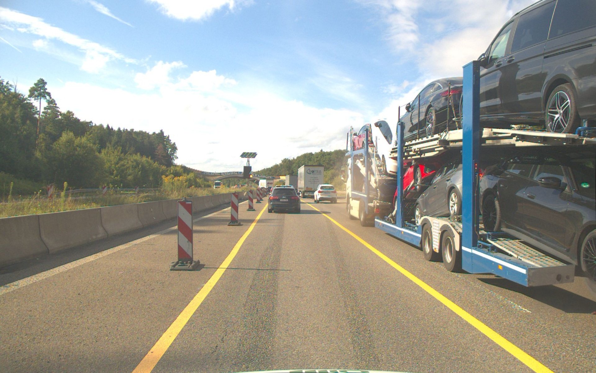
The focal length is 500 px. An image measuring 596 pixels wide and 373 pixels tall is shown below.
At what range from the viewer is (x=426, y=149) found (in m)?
11.4

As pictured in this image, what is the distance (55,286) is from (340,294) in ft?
13.8

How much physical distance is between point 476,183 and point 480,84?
152cm

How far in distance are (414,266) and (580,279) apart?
163 inches

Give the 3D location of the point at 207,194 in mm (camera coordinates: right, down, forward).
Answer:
(-6630, 714, 34794)

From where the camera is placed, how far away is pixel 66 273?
28.0ft

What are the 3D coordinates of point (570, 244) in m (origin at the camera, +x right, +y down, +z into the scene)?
(3.29, 0.71, 6.16)

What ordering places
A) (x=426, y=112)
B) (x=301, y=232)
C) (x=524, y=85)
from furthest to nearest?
1. (x=301, y=232)
2. (x=426, y=112)
3. (x=524, y=85)

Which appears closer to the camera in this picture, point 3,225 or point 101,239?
point 3,225

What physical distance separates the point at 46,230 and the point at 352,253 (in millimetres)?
6899

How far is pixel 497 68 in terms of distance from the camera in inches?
296

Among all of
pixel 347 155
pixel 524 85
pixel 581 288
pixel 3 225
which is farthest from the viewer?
pixel 347 155

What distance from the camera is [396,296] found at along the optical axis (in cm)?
712

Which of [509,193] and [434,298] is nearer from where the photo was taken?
[434,298]

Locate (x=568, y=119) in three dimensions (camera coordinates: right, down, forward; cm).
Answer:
(332, -76, 625)

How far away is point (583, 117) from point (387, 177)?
10.9 meters

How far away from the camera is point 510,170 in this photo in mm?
8071

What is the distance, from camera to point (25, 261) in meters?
9.82

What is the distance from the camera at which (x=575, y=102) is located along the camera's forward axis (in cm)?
612

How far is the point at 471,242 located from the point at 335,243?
18.0ft

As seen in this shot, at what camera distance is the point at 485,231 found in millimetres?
7818

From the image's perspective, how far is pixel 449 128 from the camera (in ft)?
35.6

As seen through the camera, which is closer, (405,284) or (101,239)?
(405,284)
